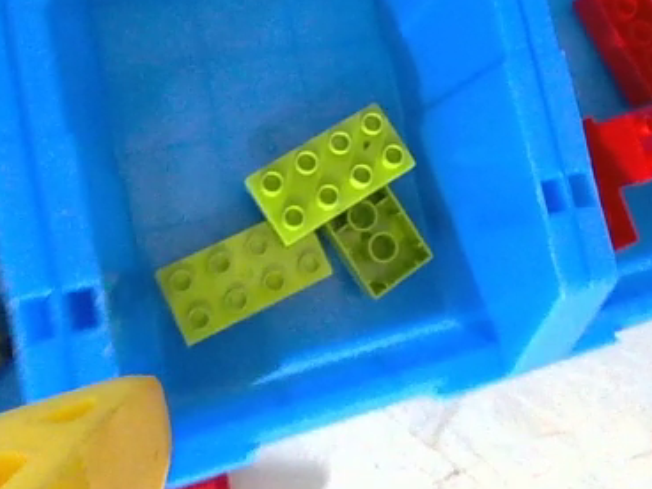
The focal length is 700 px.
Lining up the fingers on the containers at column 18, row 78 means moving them 10.3 centimeters left and 1.0 centimeters up.
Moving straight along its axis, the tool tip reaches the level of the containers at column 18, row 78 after 10.5 centimeters.
